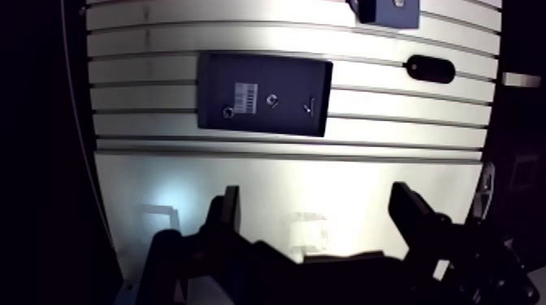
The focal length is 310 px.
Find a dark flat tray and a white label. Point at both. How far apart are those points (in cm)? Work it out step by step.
Dark flat tray: at (213, 80), depth: about 50.0 cm
White label: at (247, 97), depth: about 50.9 cm
Offset in the image plane: about 6.3 cm
Depth offset = 50.9 - 50.0 = 0.9 cm
Straight-line distance = sqrt(offset in the image plane^2 + depth offset^2) = sqrt(6.3^2 + 0.9^2) = 6.4 cm
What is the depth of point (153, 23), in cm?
47.0
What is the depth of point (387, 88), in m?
0.506
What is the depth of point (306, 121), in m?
0.521
